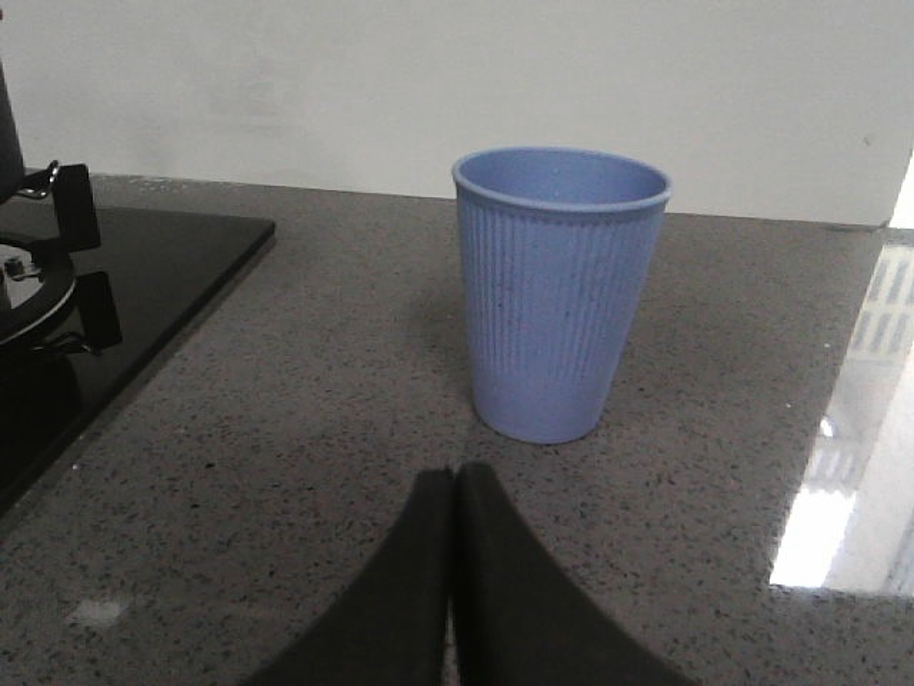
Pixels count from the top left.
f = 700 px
How much does the ribbed pale blue cup measure along its longest side? Round it. Don't use digits.
twelve centimetres
Any idea how wide the ribbed pale blue cup is? Round it. Don't use digits.
six centimetres
